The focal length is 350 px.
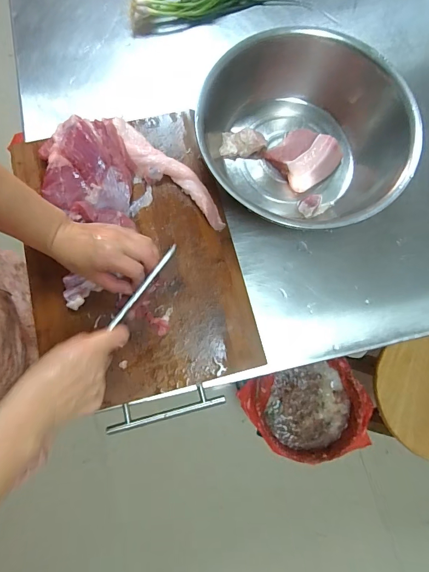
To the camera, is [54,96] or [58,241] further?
[54,96]

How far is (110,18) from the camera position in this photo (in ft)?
1.655

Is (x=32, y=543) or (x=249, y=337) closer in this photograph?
(x=249, y=337)

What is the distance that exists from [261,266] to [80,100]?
0.399m

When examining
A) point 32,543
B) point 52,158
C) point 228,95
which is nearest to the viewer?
point 52,158

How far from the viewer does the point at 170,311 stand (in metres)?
0.450

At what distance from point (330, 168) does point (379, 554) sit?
1.208 meters

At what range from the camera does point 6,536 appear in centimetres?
115.9

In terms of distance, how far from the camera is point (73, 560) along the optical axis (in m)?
1.187

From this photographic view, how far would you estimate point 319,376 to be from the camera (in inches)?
32.85

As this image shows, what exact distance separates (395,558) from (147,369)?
1.160 meters

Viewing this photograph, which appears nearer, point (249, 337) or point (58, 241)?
point (58, 241)

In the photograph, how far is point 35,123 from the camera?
1.836ft

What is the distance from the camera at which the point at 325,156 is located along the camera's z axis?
0.471 metres

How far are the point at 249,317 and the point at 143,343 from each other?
135mm

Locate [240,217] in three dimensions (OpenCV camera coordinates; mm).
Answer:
(34, -106, 491)

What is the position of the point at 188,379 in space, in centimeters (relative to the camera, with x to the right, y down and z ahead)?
(-3.6, 10.5, 44.8)

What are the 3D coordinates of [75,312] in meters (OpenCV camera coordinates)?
(-0.179, 0.026, 0.440)

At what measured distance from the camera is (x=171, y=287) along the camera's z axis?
455 millimetres

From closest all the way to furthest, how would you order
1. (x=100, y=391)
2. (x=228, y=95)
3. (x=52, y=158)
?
(x=100, y=391) < (x=52, y=158) < (x=228, y=95)

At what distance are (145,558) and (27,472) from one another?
89.2 cm

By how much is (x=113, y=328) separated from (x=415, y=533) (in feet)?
4.099

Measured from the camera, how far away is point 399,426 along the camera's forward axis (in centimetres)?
80.0
